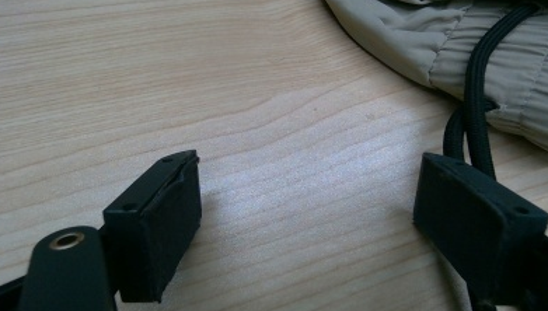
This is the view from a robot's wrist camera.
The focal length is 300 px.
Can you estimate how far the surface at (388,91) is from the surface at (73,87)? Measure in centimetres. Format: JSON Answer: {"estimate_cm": 13.7}
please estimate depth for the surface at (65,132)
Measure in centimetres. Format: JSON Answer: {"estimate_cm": 12.0}
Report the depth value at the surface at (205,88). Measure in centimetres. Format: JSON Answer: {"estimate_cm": 13.1}
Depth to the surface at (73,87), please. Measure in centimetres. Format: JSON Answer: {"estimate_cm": 13.1}
